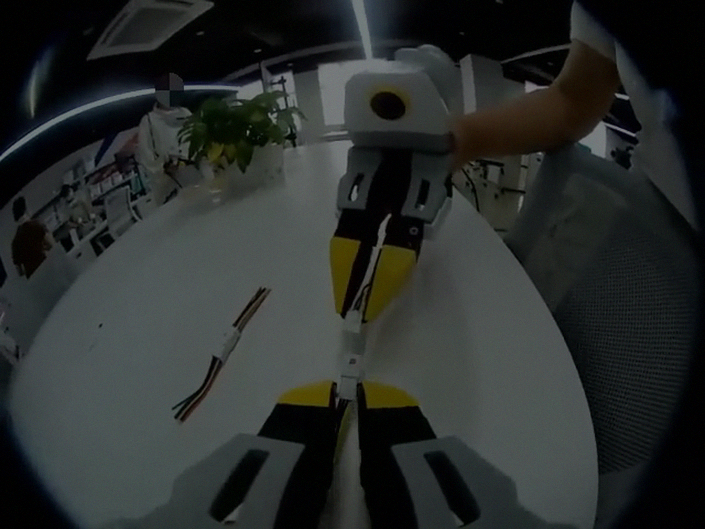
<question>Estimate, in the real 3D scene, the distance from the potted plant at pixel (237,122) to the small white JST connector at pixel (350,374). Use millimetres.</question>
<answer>657 mm</answer>
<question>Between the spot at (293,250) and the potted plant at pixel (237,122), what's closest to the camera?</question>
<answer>The spot at (293,250)</answer>
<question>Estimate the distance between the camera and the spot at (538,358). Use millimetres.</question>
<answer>132 mm</answer>
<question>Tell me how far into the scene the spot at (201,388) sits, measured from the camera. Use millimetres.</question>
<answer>142 mm</answer>
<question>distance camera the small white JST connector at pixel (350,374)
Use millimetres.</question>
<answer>127 mm</answer>
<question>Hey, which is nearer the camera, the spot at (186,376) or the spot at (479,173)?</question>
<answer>The spot at (186,376)</answer>
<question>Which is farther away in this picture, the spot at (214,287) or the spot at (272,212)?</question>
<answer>The spot at (272,212)</answer>
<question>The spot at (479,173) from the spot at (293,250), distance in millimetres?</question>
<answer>3842 mm</answer>
